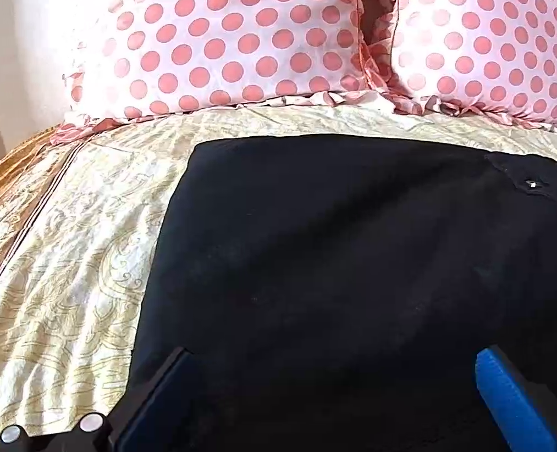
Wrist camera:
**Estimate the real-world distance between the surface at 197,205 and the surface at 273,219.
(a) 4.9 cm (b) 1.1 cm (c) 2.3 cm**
(a) 4.9 cm

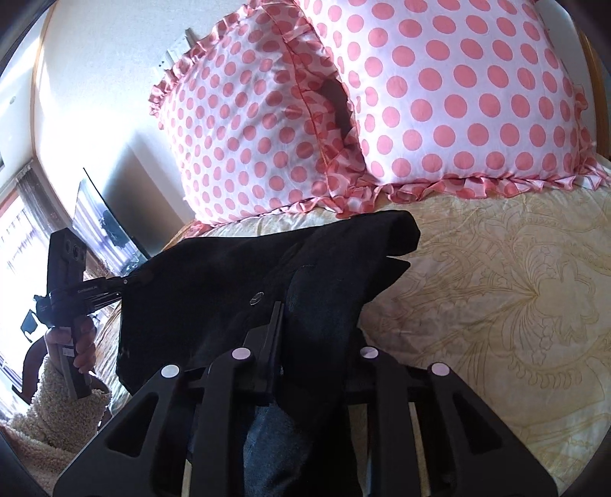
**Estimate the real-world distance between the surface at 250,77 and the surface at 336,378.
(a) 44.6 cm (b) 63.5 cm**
(a) 44.6 cm

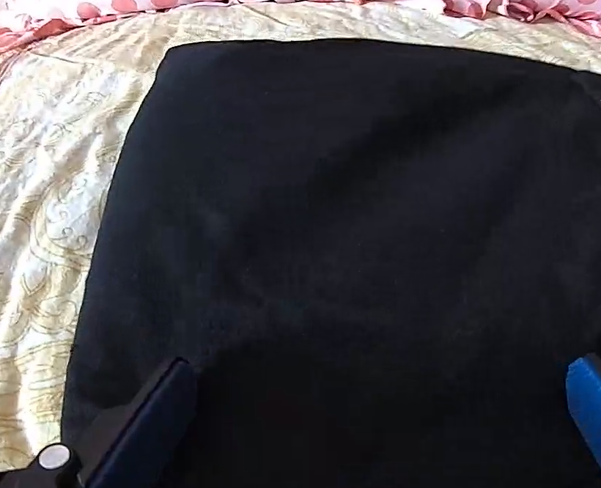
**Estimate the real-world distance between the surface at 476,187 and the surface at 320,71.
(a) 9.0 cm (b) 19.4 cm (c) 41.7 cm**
(a) 9.0 cm

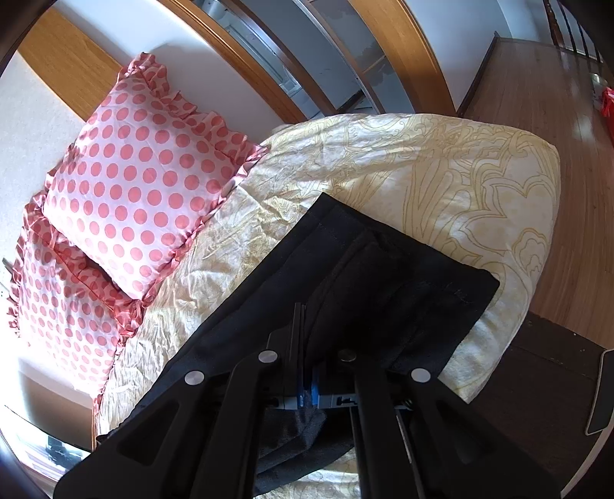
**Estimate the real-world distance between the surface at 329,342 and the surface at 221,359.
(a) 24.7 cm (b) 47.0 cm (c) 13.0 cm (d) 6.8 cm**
(c) 13.0 cm

